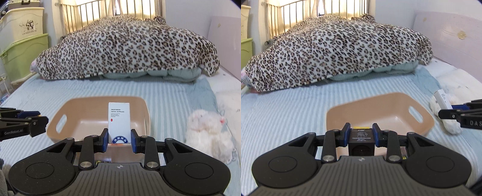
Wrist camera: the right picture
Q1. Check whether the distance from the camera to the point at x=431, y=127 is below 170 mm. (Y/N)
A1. N

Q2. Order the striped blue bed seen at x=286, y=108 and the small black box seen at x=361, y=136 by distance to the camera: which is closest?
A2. small black box

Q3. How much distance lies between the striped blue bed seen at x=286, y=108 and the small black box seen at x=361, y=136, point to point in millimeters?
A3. 515

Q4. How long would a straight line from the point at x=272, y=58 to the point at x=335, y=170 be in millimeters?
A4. 782

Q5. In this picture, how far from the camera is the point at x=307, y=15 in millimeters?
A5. 1257

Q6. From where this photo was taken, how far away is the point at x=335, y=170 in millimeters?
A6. 49

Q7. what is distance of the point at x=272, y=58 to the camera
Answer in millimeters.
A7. 511

